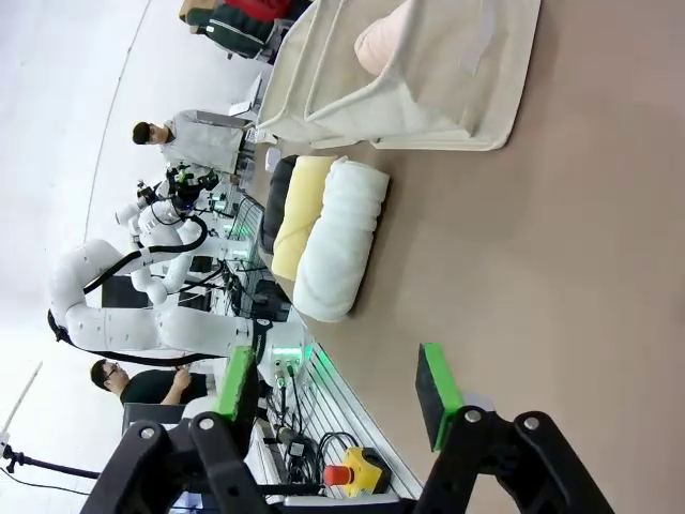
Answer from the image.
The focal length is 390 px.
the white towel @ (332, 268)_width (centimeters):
7.8
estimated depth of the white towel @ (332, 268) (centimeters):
48.4
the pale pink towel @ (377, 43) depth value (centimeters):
42.7
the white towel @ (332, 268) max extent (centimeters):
20.3
